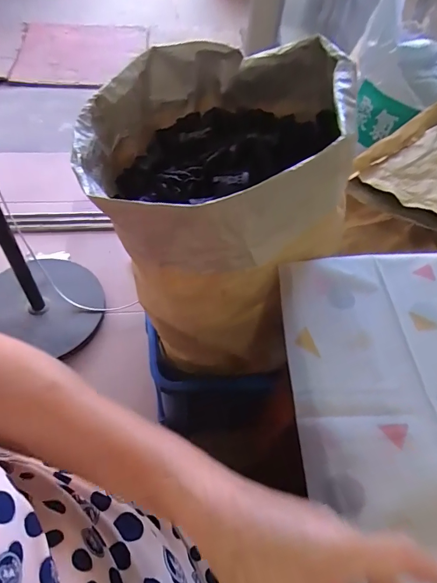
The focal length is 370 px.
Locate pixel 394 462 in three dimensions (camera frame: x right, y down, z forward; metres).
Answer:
(0.153, 0.149, 0.327)

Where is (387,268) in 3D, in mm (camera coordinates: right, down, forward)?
(205, -27, 462)

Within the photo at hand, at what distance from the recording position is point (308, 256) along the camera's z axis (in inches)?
18.01

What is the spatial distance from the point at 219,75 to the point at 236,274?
1.093ft

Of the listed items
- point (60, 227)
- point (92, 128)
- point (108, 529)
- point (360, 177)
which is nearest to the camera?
point (108, 529)

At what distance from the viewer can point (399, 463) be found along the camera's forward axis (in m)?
0.326

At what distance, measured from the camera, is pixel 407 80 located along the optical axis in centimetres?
78.9

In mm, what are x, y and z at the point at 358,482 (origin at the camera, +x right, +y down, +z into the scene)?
(119, 163, 318)

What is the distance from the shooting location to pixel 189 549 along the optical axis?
0.335 metres

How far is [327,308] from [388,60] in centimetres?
63.9

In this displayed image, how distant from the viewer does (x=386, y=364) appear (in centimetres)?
38.7

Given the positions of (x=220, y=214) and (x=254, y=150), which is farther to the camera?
(x=254, y=150)

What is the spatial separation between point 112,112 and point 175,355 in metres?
0.414

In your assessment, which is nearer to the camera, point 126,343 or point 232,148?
point 232,148

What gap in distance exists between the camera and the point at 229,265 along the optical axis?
1.215 ft

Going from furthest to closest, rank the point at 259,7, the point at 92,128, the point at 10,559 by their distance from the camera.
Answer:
the point at 259,7, the point at 92,128, the point at 10,559

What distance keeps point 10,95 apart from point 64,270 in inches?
49.49

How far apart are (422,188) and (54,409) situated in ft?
2.013

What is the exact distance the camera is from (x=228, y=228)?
33.0cm

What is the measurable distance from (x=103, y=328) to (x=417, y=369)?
2.774ft

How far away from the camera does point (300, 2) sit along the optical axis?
0.864m

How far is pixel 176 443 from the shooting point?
9.34 inches

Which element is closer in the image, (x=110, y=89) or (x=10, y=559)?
(x=10, y=559)
